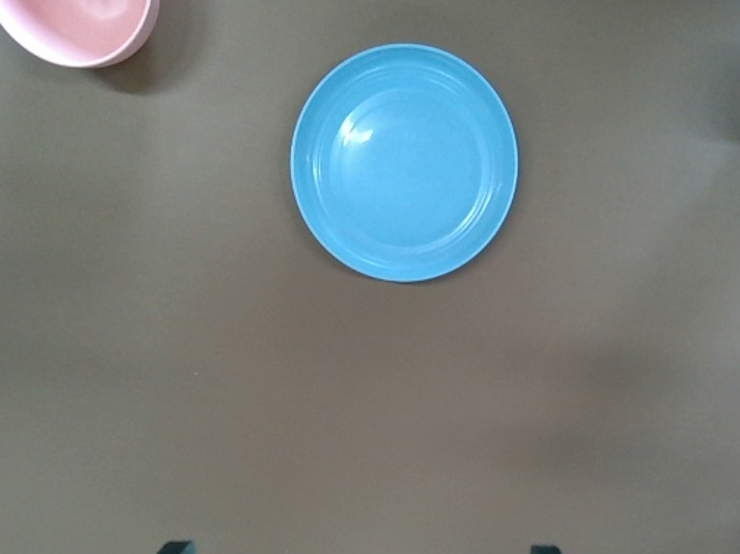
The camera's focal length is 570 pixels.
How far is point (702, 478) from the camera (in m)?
0.588
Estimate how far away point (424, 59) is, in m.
0.483
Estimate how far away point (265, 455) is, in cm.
59.2
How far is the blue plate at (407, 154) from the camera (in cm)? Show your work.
Physical span ≈ 20.3 cm
Opposite edges: (404, 44), (404, 281)
Span in pixels = 281 - 44 = 237 px
Distance from the camera = focal length * physical span / span in pixels = 570 * 20.3 / 237 = 48.8 cm
